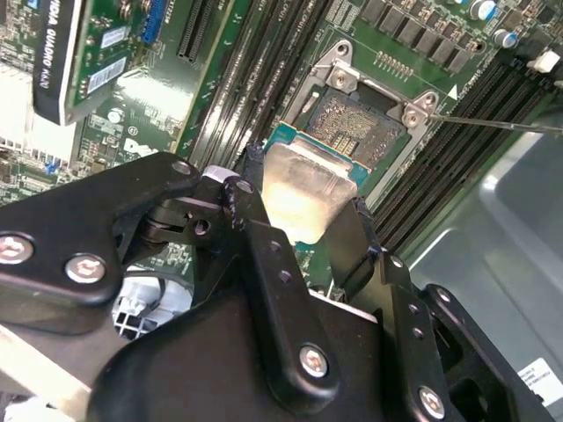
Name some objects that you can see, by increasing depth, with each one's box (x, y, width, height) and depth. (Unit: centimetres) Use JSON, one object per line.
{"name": "green computer motherboard", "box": [0, 0, 563, 209], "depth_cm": 14.7}
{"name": "black RAM slot", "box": [177, 0, 39, 62], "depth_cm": 15.6}
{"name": "white plastic connector", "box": [527, 50, 33, 23], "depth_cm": 16.1}
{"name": "black RAM slot", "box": [374, 54, 174, 198], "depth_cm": 20.6}

